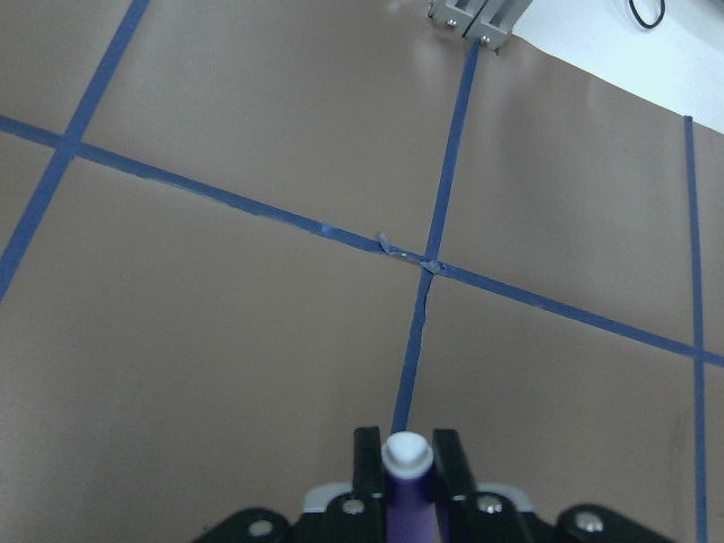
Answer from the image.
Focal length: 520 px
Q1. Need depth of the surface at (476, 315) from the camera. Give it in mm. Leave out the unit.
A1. 376

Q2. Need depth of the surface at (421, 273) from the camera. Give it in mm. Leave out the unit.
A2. 373

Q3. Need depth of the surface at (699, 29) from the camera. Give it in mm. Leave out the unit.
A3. 659

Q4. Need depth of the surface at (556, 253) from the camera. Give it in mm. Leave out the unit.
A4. 415

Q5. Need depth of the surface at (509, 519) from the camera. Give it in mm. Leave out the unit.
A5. 106

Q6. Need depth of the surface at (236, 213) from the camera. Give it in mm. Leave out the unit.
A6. 344

